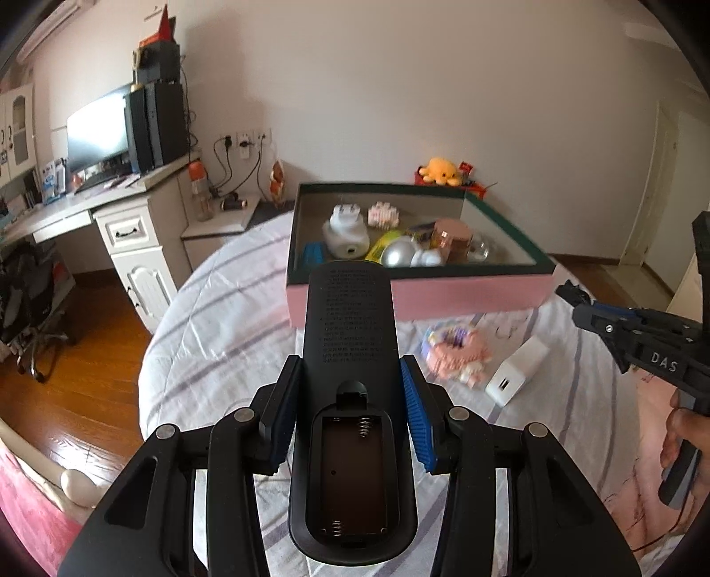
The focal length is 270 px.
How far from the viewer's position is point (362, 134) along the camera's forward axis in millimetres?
1151

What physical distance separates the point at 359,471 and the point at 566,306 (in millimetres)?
332

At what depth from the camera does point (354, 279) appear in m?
0.14

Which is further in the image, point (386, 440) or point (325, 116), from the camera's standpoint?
point (325, 116)

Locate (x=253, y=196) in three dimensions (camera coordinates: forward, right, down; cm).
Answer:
(124.2, -47.0, -47.5)

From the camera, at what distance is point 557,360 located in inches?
7.93

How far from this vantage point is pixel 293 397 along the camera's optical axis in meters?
0.09

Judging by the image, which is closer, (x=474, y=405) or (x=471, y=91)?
(x=474, y=405)

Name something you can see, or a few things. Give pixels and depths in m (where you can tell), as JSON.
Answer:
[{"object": "black remote control", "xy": [349, 328], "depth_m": 0.118}, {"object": "white charger", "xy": [517, 370], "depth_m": 0.161}, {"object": "pink box", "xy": [443, 297], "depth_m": 0.233}, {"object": "pink block toy", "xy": [454, 350], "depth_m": 0.192}, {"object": "striped quilt", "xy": [231, 320], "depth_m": 0.233}, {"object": "monitor", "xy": [97, 132]}]

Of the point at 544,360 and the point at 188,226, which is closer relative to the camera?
the point at 544,360

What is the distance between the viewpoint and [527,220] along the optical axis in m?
1.54

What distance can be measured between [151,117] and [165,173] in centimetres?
25.7

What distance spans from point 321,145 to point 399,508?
1347mm

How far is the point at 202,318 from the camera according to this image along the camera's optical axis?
23.2cm

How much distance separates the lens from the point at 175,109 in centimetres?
79.9

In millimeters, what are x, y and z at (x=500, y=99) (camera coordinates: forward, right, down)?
(1037, 829, -1051)

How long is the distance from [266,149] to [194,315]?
1.17 metres

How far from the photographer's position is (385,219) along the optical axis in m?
0.37
